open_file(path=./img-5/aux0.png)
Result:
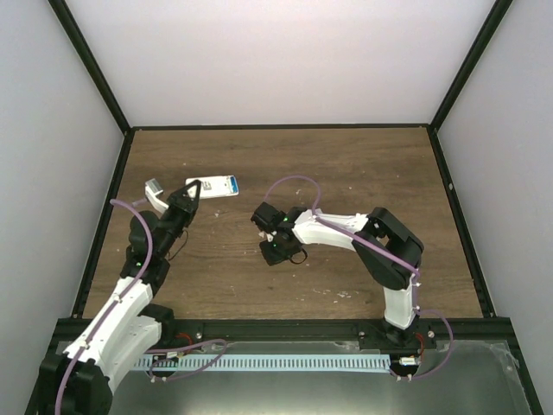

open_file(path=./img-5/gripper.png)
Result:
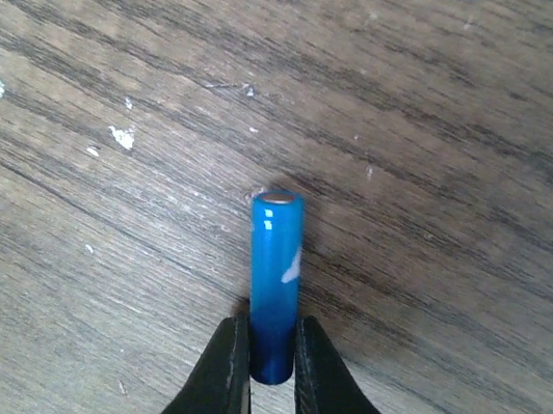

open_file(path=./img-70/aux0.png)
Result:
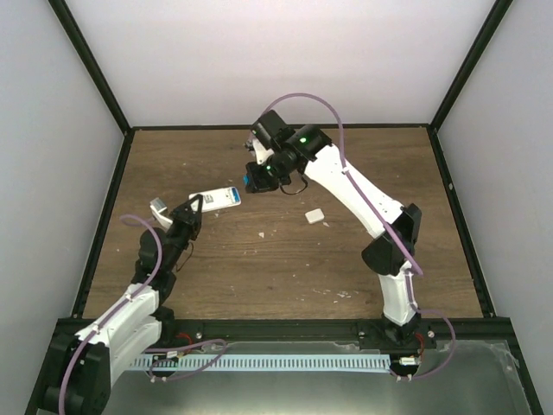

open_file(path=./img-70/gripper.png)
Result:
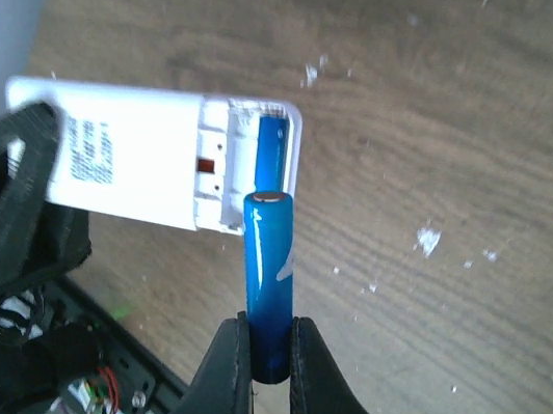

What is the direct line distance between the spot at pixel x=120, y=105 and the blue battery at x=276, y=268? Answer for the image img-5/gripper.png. About 4.9 cm
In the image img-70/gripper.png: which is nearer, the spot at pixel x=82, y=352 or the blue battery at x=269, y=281 The blue battery at x=269, y=281
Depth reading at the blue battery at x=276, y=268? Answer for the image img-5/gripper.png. About 8.1 cm
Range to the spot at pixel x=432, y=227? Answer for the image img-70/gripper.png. About 30.3 cm
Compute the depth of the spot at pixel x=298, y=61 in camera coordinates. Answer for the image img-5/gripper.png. About 7.8 cm
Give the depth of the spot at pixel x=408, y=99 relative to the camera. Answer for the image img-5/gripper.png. About 7.6 cm
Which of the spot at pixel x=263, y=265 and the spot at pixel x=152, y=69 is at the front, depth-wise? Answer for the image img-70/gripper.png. The spot at pixel x=263, y=265
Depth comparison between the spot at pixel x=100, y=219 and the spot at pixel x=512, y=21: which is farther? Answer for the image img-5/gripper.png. The spot at pixel x=100, y=219
